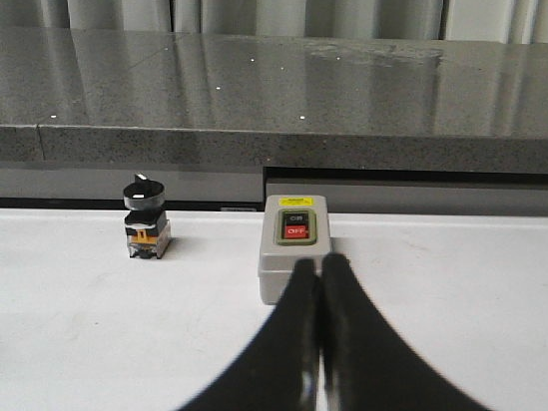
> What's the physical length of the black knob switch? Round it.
I make the black knob switch about 3 in.
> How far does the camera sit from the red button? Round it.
Roughly 16 in.
